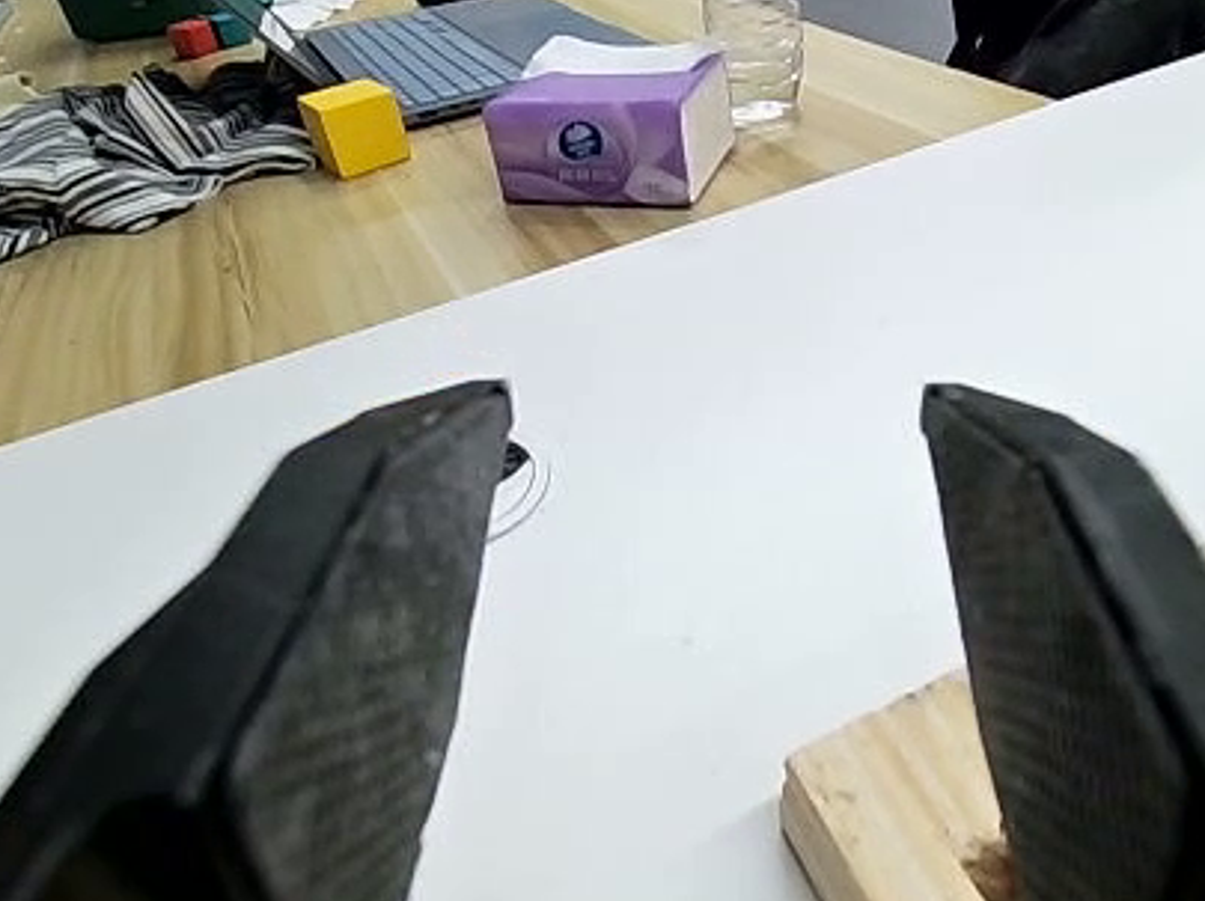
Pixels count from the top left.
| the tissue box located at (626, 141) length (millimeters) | 136 |
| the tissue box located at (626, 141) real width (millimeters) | 72 |
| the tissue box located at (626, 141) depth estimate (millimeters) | 483 |
